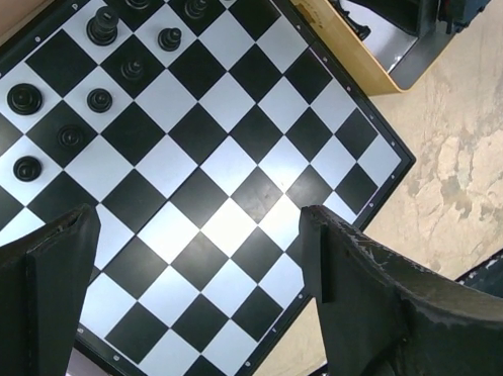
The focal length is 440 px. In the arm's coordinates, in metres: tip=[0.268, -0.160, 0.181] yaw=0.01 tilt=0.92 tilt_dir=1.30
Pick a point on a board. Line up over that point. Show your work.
Board: pixel (243, 134)
Where the gripper would land: (135, 187)
Error right in the image ~ 0.077 m
Error up in the image ~ 0.037 m
Image right, in the arm's axes = (cos(yaw), sin(yaw)) = (cos(0.01), sin(0.01)) = (1.000, 0.010)
Image up, in the arm's axes = (-sin(yaw), cos(yaw)) = (-0.010, 1.000)
Move = error right * image right + error up * image up = 0.077 * (1.000, 0.010) + 0.037 * (-0.010, 1.000) = (0.077, 0.038) m
Target = tip + move = (0.268, -0.160) + (0.077, 0.038) = (0.345, -0.122) m
Length of the move = sqrt(0.077**2 + 0.038**2) = 0.086 m
Lined up to begin with (within 0.02 m)? 0.086 >= 0.02, so no
